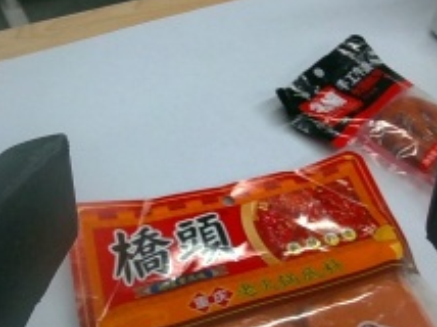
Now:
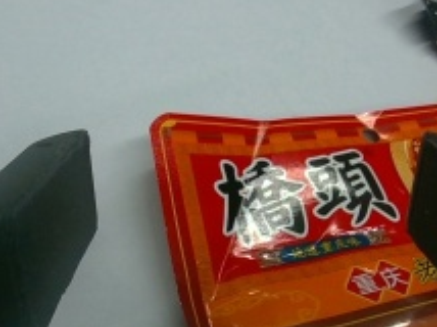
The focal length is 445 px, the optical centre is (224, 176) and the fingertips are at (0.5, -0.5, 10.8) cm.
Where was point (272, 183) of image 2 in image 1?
[150, 242]
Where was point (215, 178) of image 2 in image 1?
[109, 242]
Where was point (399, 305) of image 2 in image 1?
[220, 313]
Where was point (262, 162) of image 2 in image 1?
[145, 228]
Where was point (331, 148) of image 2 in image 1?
[196, 213]
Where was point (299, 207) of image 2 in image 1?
[167, 256]
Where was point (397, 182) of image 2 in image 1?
[240, 232]
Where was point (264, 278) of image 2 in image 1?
[136, 304]
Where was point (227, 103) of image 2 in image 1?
[129, 188]
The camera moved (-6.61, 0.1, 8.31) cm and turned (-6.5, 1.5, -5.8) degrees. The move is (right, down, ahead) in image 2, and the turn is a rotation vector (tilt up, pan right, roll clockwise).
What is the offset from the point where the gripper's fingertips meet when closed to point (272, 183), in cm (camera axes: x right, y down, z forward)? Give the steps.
Match in image 1: (150, 242)
Lens distortion: small
Without the rotation = (150, 242) rotated by (6.5, -1.5, 5.8) degrees = (135, 183)
Parallax in x = 135 - 272 = -137 px
Pixels from centre = 135 - 224 = -89 px
Depth = (focal length × move right - pixels from centre × move ahead) / parallax = (445 × (-6.61) - (-89) × 8.31) / (-137) = (-2941.45 - (-739.59)) / (-137) = -2201.86 / (-137) = 16.1 cm
Right of the camera = (x - centre x) × depth / focal length = (272 - 224) × 16.1 / 445 = 1.7 cm
Down from the camera = (y - centre y) × depth / focal length = (183 - 176) × 16.1 / 445 = 0.3 cm
From the fingertips = (right, down, depth) - fingertips = (1.7, 0.3, 16.1) - (0.5, -0.5, 10.8) = (1.2, 0.8, 5.3) cm
Is that point where the fingertips would close? no
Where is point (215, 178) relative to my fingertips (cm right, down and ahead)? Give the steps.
Match in image 1: (109, 242)
Lens distortion: small
Without the rotation = (109, 242) rotated by (6.5, -1.5, 5.8) degrees = (94, 179)
Parallax in x = 94 - 215 = -121 px
Pixels from centre = 94 - 224 = -130 px
Depth = (focal length × move right - pixels from centre × move ahead) / parallax = (445 × (-6.61) - (-130) × 8.31) / (-121) = (-2941.45 - (-1080.3)) / (-121) = -1861.15 / (-121) = 15.4 cm
Right of the camera = (x - centre x) × depth / focal length = (215 - 224) × 15.4 / 445 = -0.3 cm
Down from the camera = (y - centre y) × depth / focal length = (178 - 176) × 15.4 / 445 = 0.1 cm
From the fingertips = (right, down, depth) - fingertips = (-0.3, 0.1, 15.4) - (0.5, -0.5, 10.8) = (-0.8, 0.6, 4.6) cm
Is that point where the fingertips would close? no
